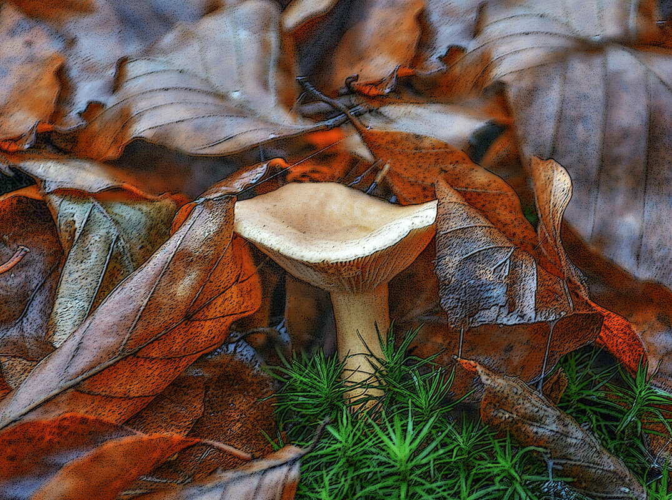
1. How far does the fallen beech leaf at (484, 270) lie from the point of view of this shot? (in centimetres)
The depth is 20.0 centimetres.
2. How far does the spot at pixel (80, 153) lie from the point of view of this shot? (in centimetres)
The depth is 23.1 centimetres.
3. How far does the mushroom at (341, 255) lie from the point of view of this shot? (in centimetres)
The depth is 19.5 centimetres.
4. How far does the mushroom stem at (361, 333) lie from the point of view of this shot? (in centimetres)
The depth is 21.5 centimetres.
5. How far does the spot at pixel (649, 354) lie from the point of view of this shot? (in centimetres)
The depth is 20.4 centimetres.
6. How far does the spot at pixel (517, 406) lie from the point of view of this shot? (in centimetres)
The depth is 18.4 centimetres.
